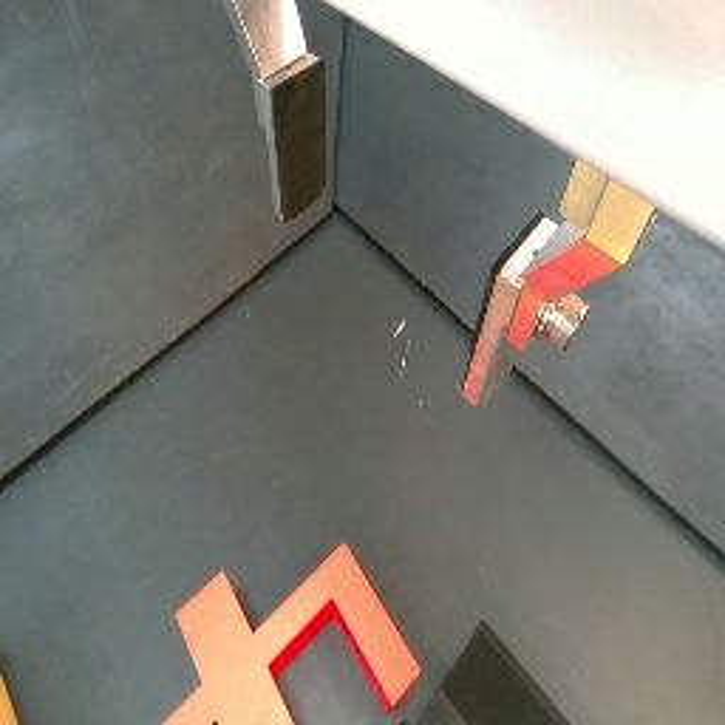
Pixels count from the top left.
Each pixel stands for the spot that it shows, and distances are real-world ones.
Give me the direct distance from the spot at pixel (253, 346) to the spot at pixel (375, 378).
Answer:
Close to 0.103 metres.
depth from camera for the spot at pixel (171, 703)
Answer:
It's roughly 0.250 metres from the lens.
Looking at this photo, is the spot at pixel (482, 109) or the spot at pixel (315, 117) farther from where the picture was taken?
Answer:
The spot at pixel (482, 109) lies farther out.
Give me the depth of the spot at pixel (210, 32).
Answer:
It's roughly 0.364 metres from the lens.
Tell me the distance from the viewpoint to the spot at pixel (375, 378).
Answer:
That's 0.353 metres.
In this picture, how far from the camera is the spot at pixel (346, 389)?
Answer:
That's 0.349 metres.
